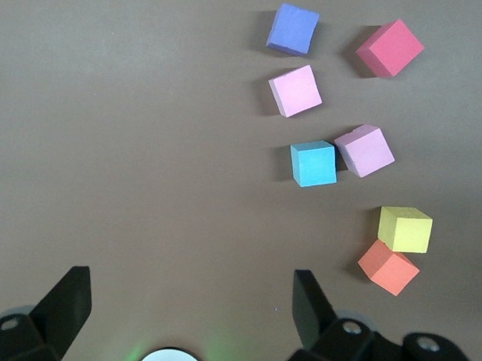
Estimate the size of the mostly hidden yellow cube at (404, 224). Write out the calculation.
Real size ≈ 7.9 cm
Edges: (402, 251), (407, 207)
Apparent size = √((407 - 402)² + (251 - 207)²) = 44 px
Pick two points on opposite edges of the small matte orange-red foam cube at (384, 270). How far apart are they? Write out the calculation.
Real size ≈ 6.6 cm
Edges: (375, 281), (400, 253)
Apparent size = √((400 - 375)² + (281 - 253)²) = 38 px
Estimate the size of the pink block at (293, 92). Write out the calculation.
Real size ≈ 6.6 cm
Edges: (275, 99), (316, 84)
Apparent size = √((316 - 275)² + (99 - 84)²) = 44 px
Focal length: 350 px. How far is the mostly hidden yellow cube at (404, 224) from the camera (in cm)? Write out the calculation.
Distance = focal length × real size / apparent size = 350 × 7.9 / 44 = 62.8 cm
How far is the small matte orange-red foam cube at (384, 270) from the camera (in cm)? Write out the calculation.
Distance = focal length × real size / apparent size = 350 × 6.6 / 38 = 60.8 cm
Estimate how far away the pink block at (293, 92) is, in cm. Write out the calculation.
Distance = focal length × real size / apparent size = 350 × 6.6 / 44 = 52.5 cm
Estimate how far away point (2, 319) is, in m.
0.10
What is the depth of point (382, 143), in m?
0.55
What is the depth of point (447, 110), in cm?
59.3
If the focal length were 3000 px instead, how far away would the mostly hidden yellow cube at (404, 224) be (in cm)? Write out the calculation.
Distance = focal length × real size / apparent size = 3000 × 7.9 / 44 = 538.6 cm
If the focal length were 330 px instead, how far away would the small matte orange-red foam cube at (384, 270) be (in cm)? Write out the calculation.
Distance = focal length × real size / apparent size = 330 × 6.6 / 38 = 57.3 cm
